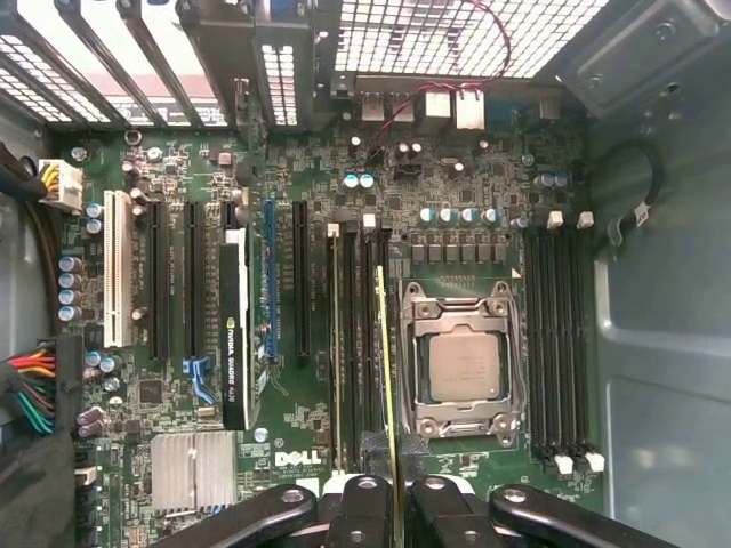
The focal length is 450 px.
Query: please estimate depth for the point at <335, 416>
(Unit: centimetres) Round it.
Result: 27 centimetres
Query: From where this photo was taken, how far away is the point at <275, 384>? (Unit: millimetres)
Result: 266 millimetres
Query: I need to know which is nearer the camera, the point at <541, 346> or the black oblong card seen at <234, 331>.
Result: The black oblong card seen at <234, 331>
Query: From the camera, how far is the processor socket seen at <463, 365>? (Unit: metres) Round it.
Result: 0.27 metres
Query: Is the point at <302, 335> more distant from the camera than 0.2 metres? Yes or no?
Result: Yes
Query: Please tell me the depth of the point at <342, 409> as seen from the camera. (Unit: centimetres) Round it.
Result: 27 centimetres
